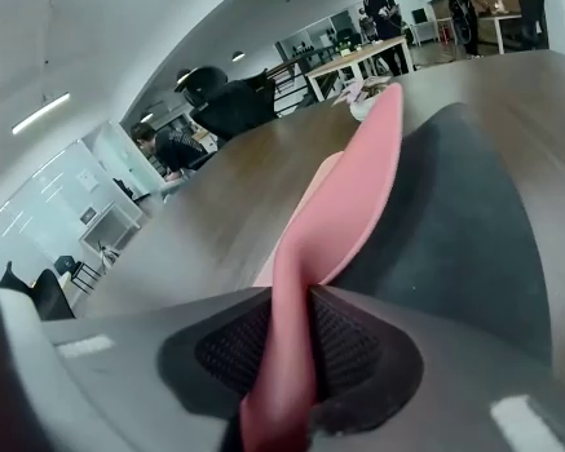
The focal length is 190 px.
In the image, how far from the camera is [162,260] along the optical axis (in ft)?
1.063

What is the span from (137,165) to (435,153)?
5.591 m

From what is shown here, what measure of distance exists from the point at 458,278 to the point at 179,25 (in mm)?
3598

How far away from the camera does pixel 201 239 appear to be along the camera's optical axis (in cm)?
30.2

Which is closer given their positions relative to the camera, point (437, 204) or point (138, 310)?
point (437, 204)

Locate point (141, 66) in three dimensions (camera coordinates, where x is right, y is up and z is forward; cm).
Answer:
(-260.5, 268.0, 229.4)

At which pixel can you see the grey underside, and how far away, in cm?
(446,238), 11.1 cm

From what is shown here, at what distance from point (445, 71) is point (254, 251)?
56.7cm

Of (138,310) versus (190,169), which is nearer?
(138,310)

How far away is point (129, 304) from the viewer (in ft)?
0.924

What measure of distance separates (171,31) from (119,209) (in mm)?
3285

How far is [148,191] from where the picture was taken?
472.6 centimetres

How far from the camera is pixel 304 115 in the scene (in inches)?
19.72

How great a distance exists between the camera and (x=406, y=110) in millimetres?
250

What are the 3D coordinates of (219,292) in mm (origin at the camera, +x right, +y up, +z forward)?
(-67, -72, 202)

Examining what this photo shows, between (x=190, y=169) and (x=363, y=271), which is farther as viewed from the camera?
(x=190, y=169)

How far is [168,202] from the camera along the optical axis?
1.928 feet

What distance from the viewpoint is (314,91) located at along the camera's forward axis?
1.994 m
